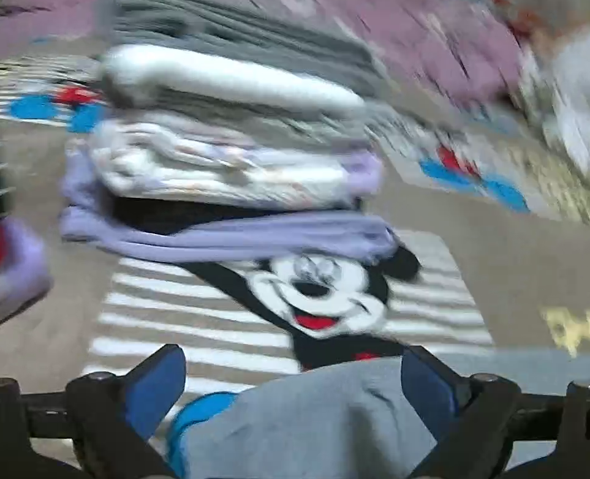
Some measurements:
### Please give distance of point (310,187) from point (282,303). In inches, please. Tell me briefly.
Roughly 4.0 inches.

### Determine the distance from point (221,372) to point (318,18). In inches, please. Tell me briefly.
Looks like 45.1 inches.

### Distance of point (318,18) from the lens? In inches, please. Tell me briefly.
46.0 inches from the camera.

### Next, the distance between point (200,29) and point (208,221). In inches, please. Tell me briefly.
Estimated: 5.9 inches.

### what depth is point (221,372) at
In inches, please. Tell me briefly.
Depth: 10.4 inches.

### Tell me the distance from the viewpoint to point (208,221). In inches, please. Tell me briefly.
About 14.2 inches from the camera.

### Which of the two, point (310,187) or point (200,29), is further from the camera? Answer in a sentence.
The more distant is point (310,187).

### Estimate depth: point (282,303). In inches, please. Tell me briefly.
Approximately 13.0 inches.

